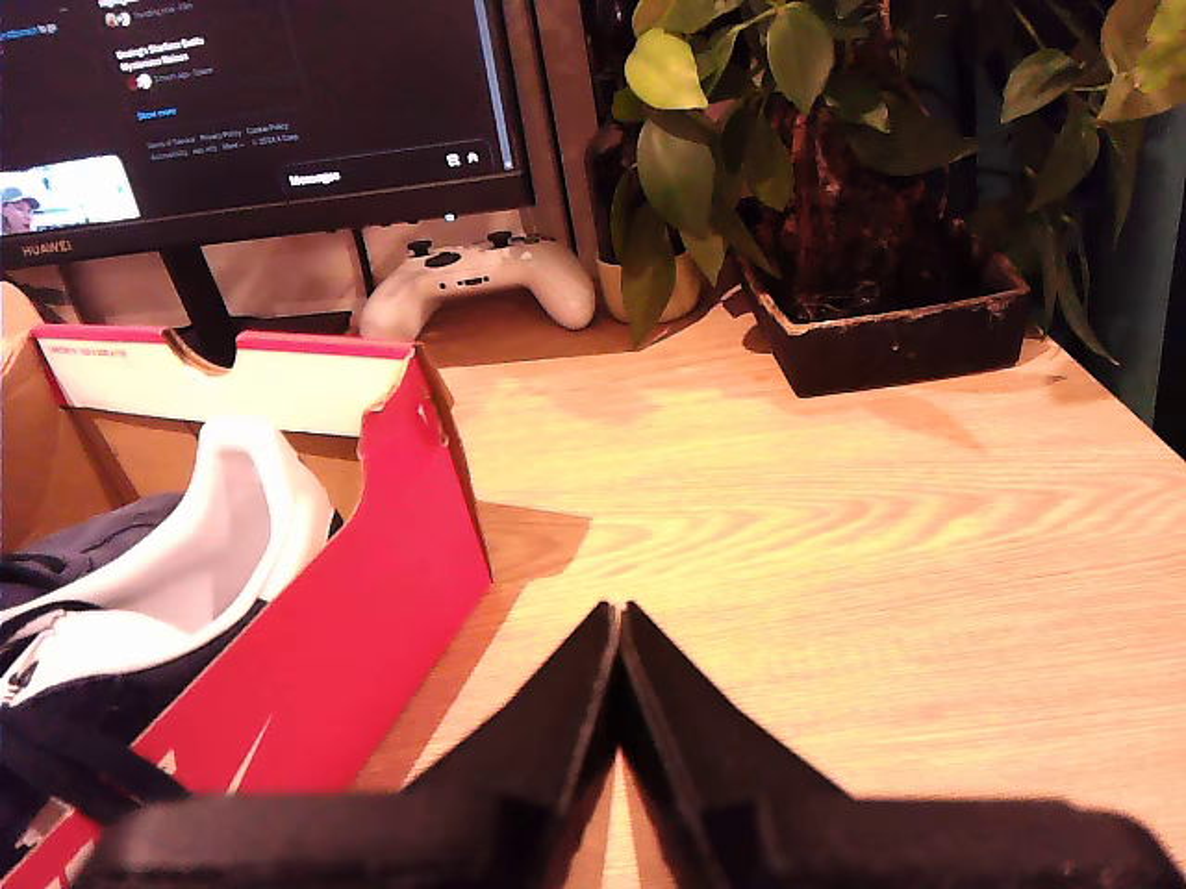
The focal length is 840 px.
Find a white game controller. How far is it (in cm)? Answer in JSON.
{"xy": [512, 260], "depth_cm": 56.9}
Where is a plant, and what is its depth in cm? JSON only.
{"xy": [797, 73], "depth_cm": 35.1}
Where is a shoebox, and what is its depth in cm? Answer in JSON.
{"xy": [293, 704], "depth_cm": 24.8}
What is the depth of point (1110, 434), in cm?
38.0
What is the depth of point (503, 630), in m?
0.332
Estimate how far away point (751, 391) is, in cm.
46.2
